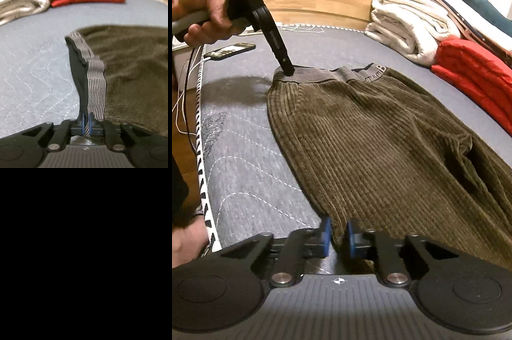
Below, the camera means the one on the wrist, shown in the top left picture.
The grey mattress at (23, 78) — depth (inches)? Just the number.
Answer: 11.6
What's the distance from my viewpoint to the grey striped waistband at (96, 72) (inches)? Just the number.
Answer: 9.4
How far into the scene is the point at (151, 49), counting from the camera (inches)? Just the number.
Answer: 12.0
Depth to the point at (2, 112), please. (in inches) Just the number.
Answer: 9.2
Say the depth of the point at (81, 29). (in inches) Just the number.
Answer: 13.6
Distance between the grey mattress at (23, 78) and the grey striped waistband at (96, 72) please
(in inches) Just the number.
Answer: 8.5
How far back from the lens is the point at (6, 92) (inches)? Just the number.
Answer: 10.6
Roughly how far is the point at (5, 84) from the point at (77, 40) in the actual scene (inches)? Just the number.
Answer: 10.4
